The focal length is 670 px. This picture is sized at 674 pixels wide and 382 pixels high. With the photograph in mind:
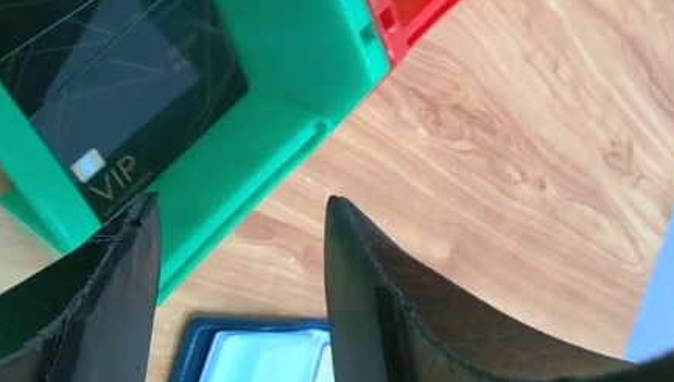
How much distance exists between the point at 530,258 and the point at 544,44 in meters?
0.154

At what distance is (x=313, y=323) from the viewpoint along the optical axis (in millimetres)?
356

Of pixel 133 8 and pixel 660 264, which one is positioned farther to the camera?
pixel 660 264

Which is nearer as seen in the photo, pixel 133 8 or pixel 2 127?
pixel 2 127

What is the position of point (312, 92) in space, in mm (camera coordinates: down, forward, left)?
(-38, 255, 10)

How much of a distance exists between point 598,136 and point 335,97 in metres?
0.361

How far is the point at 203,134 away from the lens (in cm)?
26.8

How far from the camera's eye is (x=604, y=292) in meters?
0.624

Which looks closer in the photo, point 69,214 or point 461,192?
point 69,214

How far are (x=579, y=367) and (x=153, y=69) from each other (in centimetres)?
20.8

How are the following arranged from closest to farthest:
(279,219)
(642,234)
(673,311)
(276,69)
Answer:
(276,69)
(279,219)
(642,234)
(673,311)

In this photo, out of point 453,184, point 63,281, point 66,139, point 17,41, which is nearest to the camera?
point 63,281

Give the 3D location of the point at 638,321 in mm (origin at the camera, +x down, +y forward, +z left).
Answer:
(128, 729, -297)

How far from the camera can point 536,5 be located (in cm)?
44.2

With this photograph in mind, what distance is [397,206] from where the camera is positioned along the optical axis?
0.386 m

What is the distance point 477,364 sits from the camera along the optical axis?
0.068 meters

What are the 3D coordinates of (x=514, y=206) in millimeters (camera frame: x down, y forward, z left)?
(9, 480, -118)

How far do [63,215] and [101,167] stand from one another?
77 millimetres

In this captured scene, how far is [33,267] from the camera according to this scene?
0.238m

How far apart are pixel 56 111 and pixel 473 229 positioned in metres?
0.298

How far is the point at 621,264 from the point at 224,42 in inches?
19.27

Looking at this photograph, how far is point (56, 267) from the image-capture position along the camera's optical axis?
0.319ft

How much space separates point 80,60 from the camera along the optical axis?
8.69 inches
